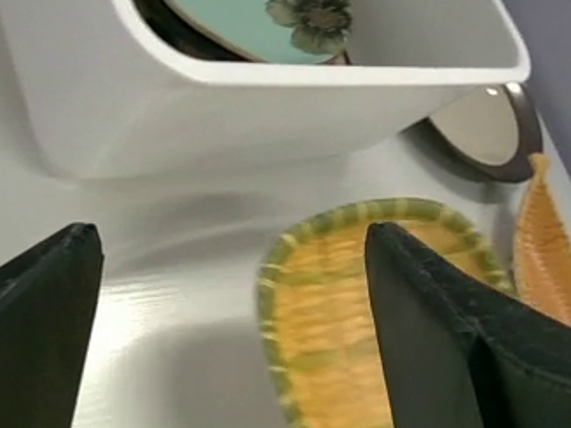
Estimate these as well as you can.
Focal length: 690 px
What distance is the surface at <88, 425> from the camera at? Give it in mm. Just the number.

368

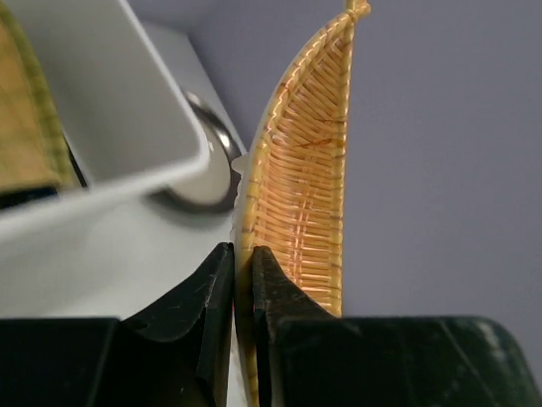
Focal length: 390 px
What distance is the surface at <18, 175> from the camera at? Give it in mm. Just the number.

265

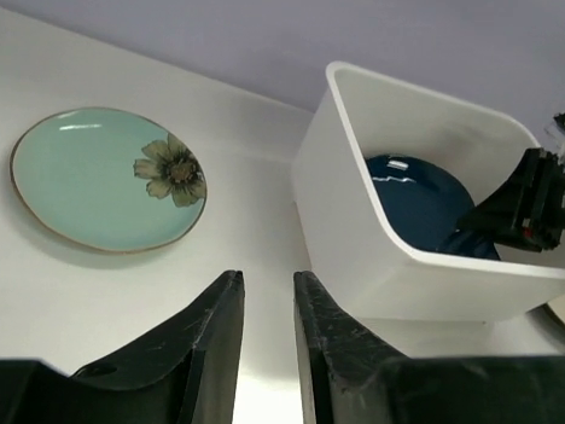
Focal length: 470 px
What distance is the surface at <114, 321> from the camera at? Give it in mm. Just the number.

422

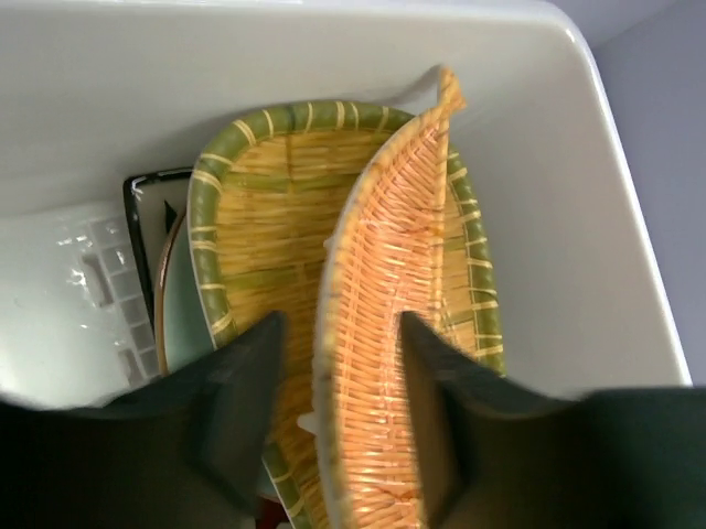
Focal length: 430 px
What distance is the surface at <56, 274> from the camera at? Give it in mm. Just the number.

215

